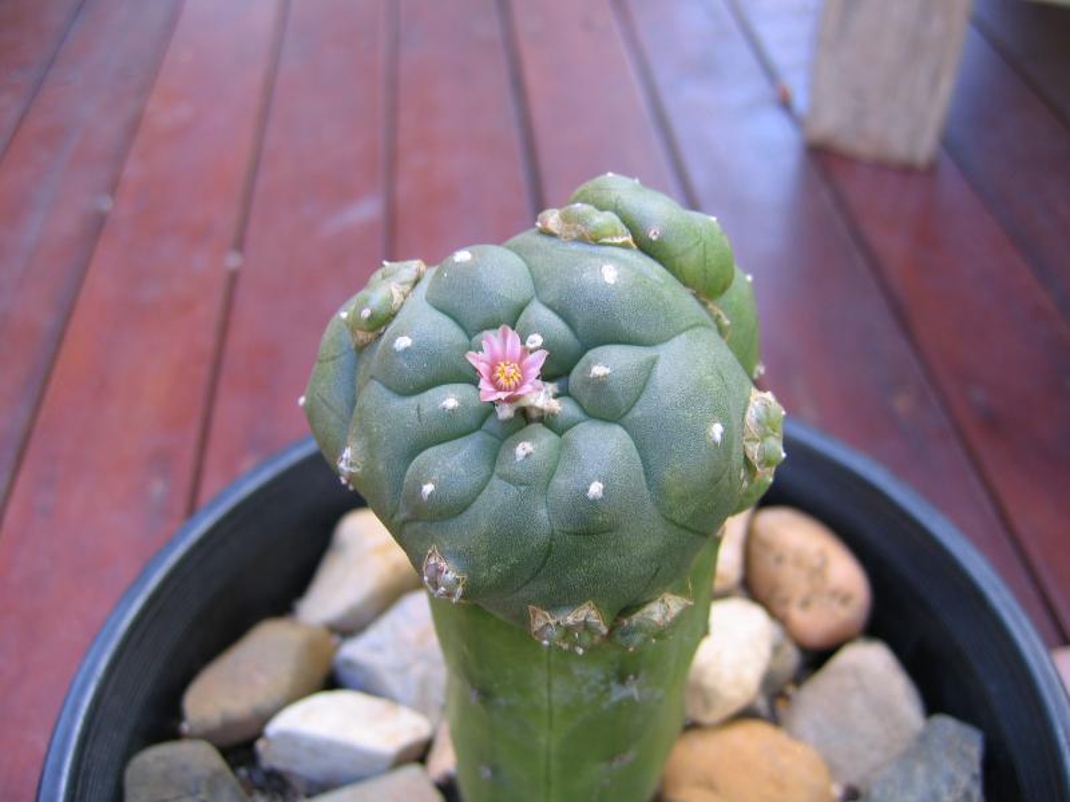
Prompt: Looking at this photo, what's the depth of the brown pebble at (807, 578) in inches?
Response: 17.8 inches

Prompt: Judging by depth only, is the white pebble at (341, 737) nearer to the viewer than the pink flower at (506, 368)? Answer yes or no.
Response: no

Prompt: Tell me whether the spot at pixel (874, 282) is closer to the camera than the spot at pixel (214, 539). Answer yes or no.
Response: no

Prompt: 7 inches — is the spot at pixel (946, 555) closer than that to the camera? Answer yes or no.
Response: no

Prompt: What's the 3D distance the pink flower at (506, 368) to the brown pebble at (807, 578) in inches?
Response: 7.5 inches

Prompt: depth from camera for the spot at pixel (282, 247)
[inches]
Response: 23.0 inches

Prompt: From the white pebble at (341, 737), how far is the spot at pixel (874, 282) in inches?
Response: 11.4 inches

Prompt: Between the spot at pixel (214, 539) and the spot at pixel (282, 247), how far is it in inches?
Response: 7.6 inches

